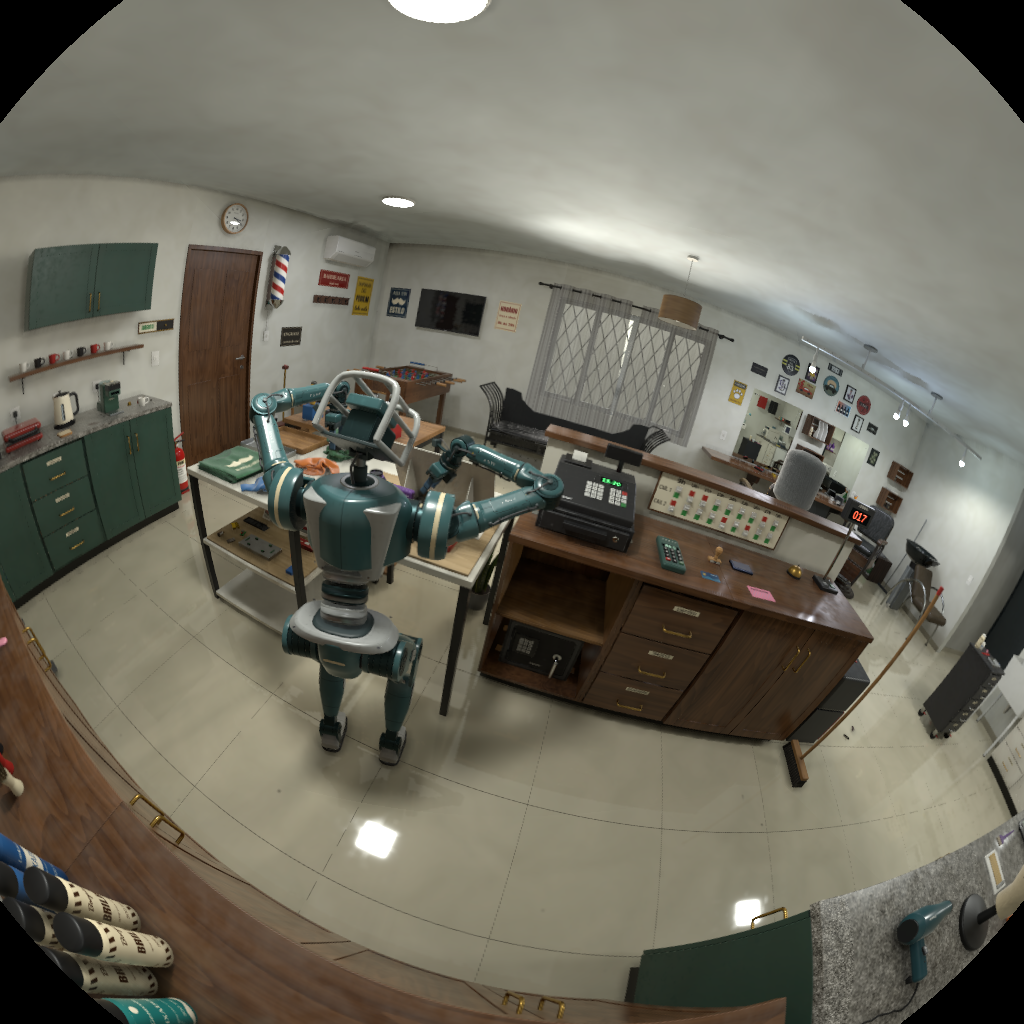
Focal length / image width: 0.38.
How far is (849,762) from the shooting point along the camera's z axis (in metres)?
1.392

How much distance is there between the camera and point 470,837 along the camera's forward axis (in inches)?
41.88

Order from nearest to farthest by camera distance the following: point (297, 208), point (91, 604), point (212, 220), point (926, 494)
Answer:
point (91, 604) → point (212, 220) → point (297, 208) → point (926, 494)

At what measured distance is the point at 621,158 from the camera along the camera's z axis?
130.6 cm

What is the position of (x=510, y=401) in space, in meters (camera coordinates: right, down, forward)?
(-0.019, -1.430, 4.877)

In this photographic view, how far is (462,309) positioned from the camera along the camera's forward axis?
4.641 metres

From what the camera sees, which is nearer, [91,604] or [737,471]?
[91,604]

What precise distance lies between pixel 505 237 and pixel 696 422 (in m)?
3.273

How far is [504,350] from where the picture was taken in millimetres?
4818

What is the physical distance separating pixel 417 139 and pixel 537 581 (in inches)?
99.16

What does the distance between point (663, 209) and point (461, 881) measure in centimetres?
349.0

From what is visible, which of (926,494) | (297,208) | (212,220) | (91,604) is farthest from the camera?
(926,494)

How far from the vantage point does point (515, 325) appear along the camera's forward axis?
15.250ft

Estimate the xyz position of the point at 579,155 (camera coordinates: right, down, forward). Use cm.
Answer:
(35.0, -185.1, 138.6)

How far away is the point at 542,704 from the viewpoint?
172.4 centimetres

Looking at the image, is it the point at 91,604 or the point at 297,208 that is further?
the point at 297,208

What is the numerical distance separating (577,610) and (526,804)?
2.900 feet

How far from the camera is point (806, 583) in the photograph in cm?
150.4

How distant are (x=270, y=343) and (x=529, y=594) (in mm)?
3755

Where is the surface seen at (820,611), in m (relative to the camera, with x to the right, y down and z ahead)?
(1.358, 0.438, 1.287)

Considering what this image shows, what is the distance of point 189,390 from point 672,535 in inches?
154.07

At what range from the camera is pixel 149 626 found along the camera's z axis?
1.366 m
